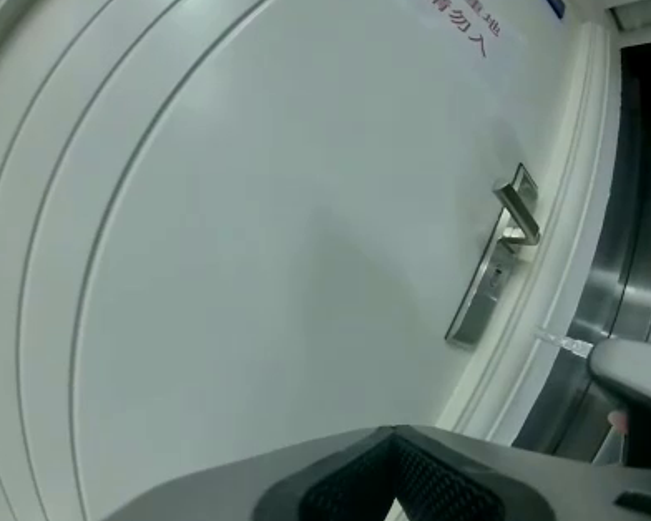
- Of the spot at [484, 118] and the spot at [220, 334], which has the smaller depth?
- The spot at [220, 334]
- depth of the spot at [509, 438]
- ~38.3 cm
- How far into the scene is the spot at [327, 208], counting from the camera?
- ~27.2 cm
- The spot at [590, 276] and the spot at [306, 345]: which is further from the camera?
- The spot at [590, 276]
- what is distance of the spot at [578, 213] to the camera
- ~34.2 cm
